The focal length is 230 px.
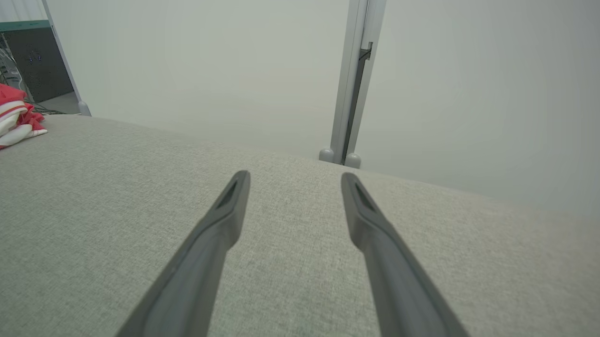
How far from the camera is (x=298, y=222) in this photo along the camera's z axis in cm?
21.1

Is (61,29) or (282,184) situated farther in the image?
(61,29)

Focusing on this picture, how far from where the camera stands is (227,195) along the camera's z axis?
3.59 inches

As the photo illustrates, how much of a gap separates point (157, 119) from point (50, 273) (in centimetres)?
73.6

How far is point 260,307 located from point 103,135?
0.39 meters

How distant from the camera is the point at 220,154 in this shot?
32.5cm

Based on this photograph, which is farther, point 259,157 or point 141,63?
point 141,63

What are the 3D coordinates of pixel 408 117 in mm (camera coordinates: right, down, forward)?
(242, -113, 515)

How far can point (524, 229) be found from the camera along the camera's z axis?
23.3 centimetres

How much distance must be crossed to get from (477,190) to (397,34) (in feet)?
1.31

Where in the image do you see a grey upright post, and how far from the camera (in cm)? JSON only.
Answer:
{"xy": [351, 83], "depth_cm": 52.4}

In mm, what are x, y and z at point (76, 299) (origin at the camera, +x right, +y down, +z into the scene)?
(-143, 84, 139)

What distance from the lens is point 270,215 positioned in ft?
0.71

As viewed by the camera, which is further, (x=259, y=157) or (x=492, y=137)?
(x=492, y=137)

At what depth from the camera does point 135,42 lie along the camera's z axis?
649 millimetres

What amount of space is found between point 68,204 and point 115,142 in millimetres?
158

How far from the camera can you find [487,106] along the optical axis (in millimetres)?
455

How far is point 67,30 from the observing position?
708 millimetres
